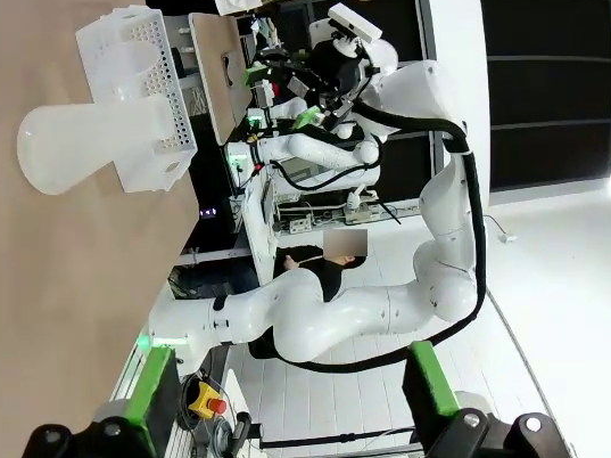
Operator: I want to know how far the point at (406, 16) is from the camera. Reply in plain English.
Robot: Estimated at 12.5 ft.
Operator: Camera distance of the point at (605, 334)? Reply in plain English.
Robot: It's about 8.5 ft away.
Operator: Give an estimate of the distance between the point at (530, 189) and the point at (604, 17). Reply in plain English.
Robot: Looks like 7.9 ft.
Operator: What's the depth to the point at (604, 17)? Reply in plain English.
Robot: Close to 11.4 ft.
